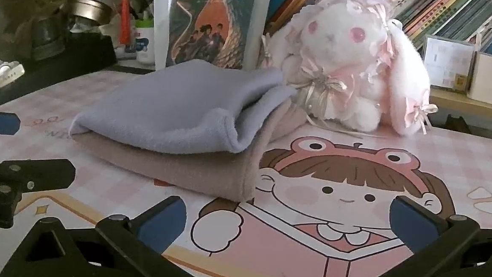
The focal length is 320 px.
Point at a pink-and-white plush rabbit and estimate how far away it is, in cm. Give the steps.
Location: (349, 59)
Edges: (311, 5), (381, 122)
Size in the image = sqrt((381 - 311)^2 + (122 - 5)^2) = 136 px
Physical size: about 17.2 cm
Distance = focal length * physical size / size in the image = 320 * 17.2 / 136 = 40.5 cm
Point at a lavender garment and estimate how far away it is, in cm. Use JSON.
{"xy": [194, 107], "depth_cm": 27.6}
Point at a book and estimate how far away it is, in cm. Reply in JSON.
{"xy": [217, 19], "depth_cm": 46.7}
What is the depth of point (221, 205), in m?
0.241
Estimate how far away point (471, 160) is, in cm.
33.5
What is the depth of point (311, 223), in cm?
22.8
